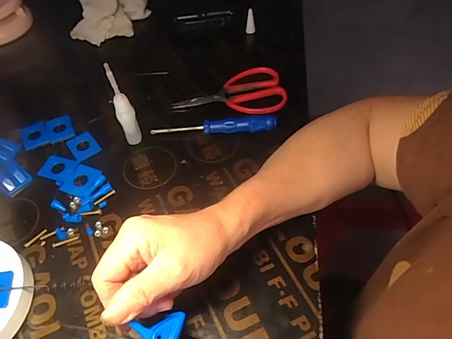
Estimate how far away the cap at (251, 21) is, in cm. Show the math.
Edges: (250, 7), (250, 35)
Physical size across the view ≈ 4.1 cm
Size in pixels = 35 - 7 = 28 px
Focal length ≈ 360 px
Depth = focal length · physical size / size in pixels = 360 · 4.1 / 28 = 52.7 cm
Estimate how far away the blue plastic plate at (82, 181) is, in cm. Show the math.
Edges: (69, 195), (96, 169)
Physical size across the view ≈ 4.3 cm
Size in pixels = √((96 - 69)² + (195 - 169)²) = 37 px
Depth = focal length · physical size / size in pixels = 360 · 4.3 / 37 = 41.8 cm
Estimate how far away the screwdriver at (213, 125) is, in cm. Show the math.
Edges: (150, 130), (277, 122)
Physical size across the view ≈ 15.4 cm
Size in pixels = √((277 - 150)² + (130 - 122)²) = 127 px
Depth = focal length · physical size / size in pixels = 360 · 15.4 / 127 = 43.7 cm
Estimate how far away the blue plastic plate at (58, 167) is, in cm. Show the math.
Edges: (38, 175), (78, 163)
Physical size across the view ≈ 5.1 cm
Size in pixels = √((78 - 38)² + (175 - 163)²) = 42 px
Depth = focal length · physical size / size in pixels = 360 · 5.1 / 42 = 43.7 cm
